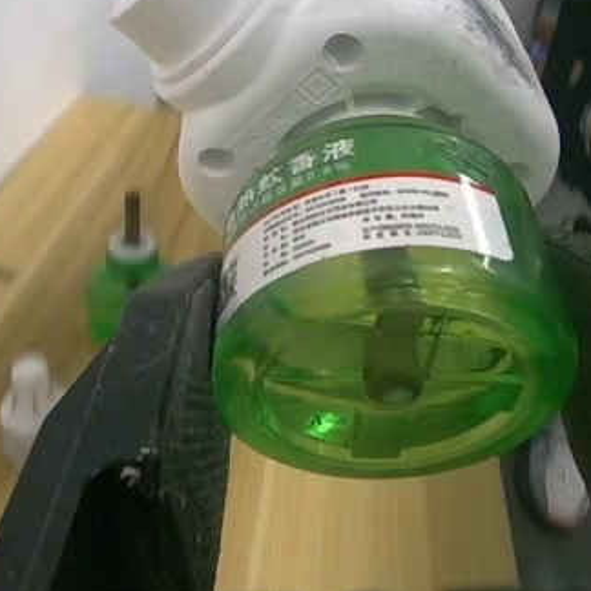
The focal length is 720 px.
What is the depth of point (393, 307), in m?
0.073
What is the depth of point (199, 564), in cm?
6.8
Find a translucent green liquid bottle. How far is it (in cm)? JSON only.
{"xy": [394, 340], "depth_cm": 7.7}
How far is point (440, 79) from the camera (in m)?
0.105
